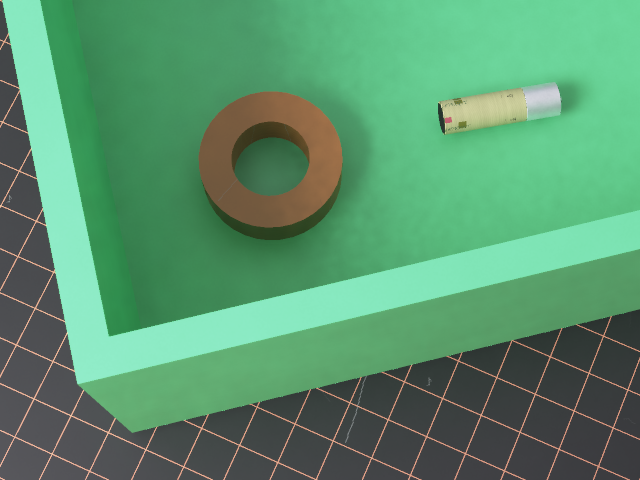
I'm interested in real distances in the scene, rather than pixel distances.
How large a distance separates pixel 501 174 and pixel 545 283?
0.121 meters

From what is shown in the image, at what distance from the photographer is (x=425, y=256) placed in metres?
0.541

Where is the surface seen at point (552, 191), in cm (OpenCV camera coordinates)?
(9.7, -2.0, 54.8)

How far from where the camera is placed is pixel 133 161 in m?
0.552

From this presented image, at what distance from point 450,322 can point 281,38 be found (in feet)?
0.553

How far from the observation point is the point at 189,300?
53.6 cm

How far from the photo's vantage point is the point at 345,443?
0.524 metres

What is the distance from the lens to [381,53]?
56.5 centimetres

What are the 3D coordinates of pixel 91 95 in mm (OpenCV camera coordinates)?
(-97, -62, 558)

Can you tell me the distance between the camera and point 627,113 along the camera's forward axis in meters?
0.557

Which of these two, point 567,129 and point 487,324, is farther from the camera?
point 567,129

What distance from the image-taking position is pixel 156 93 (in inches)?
22.07

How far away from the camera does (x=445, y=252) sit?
1.775 feet

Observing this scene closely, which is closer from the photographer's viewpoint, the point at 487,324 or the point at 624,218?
the point at 624,218

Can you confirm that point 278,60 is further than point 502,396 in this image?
Yes

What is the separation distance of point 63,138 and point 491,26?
0.218 meters

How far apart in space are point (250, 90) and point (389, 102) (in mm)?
60
